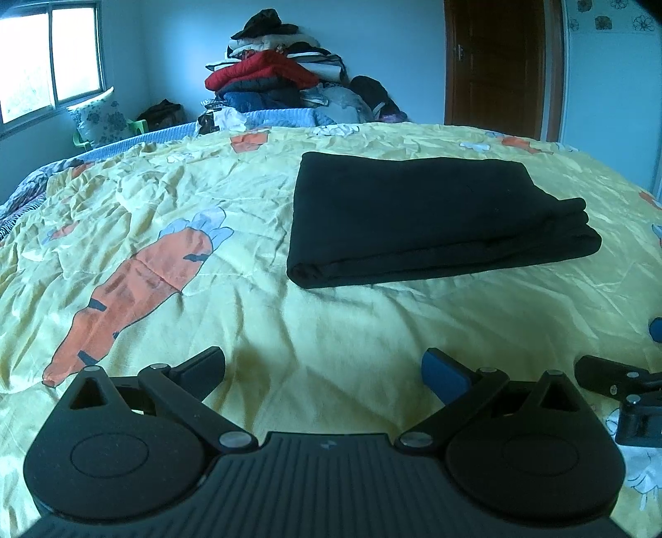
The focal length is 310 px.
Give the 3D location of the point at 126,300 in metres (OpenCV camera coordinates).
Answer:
(-0.148, 0.017, 0.193)

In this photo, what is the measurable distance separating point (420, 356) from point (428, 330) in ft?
0.063

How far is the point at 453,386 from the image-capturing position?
0.104 meters

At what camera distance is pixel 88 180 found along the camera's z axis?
491mm

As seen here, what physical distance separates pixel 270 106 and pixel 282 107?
0.070 metres

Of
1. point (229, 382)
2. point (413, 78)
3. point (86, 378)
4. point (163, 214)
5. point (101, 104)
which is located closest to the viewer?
point (86, 378)

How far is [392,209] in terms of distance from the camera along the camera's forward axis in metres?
0.241

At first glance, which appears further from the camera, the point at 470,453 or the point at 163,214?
the point at 163,214

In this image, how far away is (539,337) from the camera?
5.72 inches

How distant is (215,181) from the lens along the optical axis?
0.379 meters

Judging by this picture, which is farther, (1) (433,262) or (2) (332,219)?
(2) (332,219)

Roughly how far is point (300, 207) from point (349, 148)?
10.42 inches

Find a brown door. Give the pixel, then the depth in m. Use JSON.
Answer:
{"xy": [497, 62], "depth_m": 1.634}

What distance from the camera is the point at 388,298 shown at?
18.0 cm

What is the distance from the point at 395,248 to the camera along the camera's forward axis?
0.187 m

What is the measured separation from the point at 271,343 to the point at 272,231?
0.117 m

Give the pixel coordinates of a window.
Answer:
(50, 58)

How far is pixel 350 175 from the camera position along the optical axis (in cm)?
29.6

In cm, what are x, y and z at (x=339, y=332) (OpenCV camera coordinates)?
(0.6, 2.9, 16.2)
